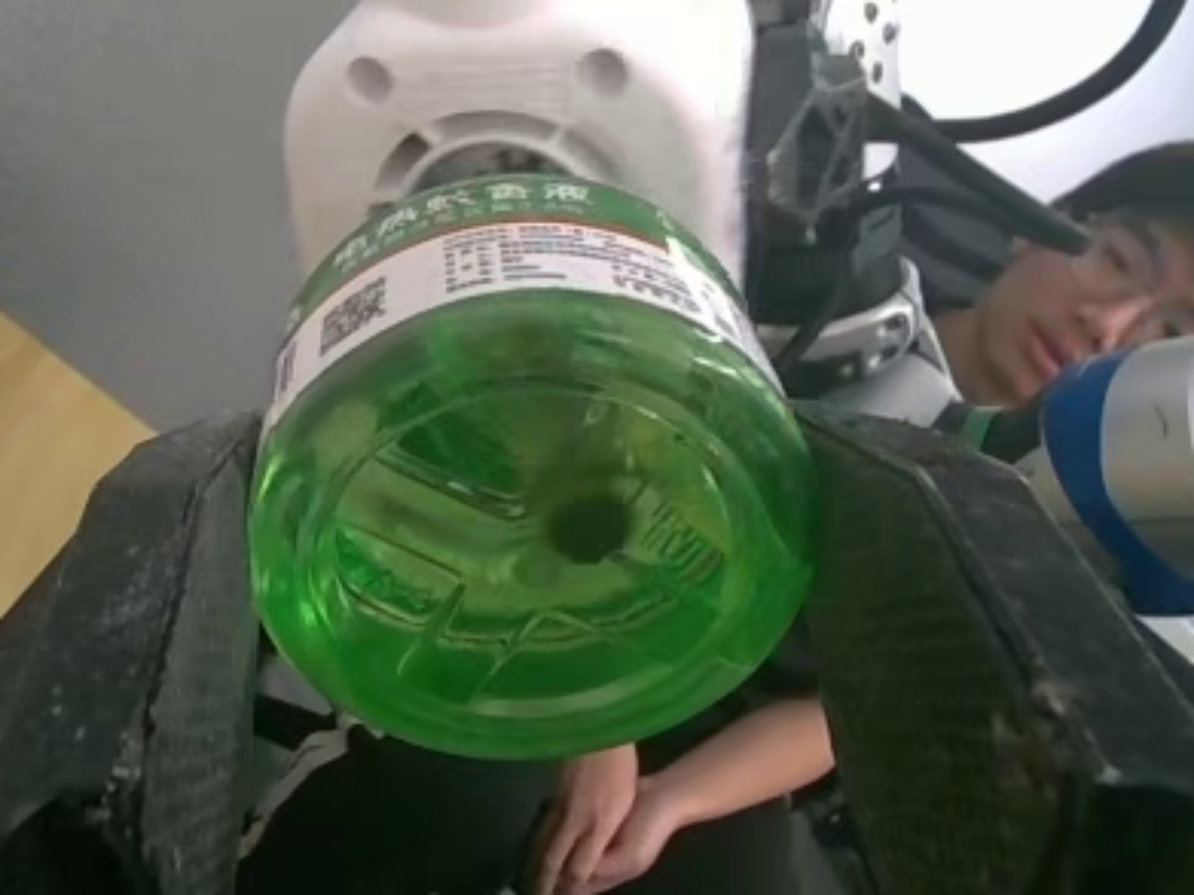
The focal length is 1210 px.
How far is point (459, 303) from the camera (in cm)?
8.8
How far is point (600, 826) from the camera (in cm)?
89.3
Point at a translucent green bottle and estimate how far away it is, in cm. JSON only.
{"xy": [532, 508], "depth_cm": 9.6}
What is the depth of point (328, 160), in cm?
14.0
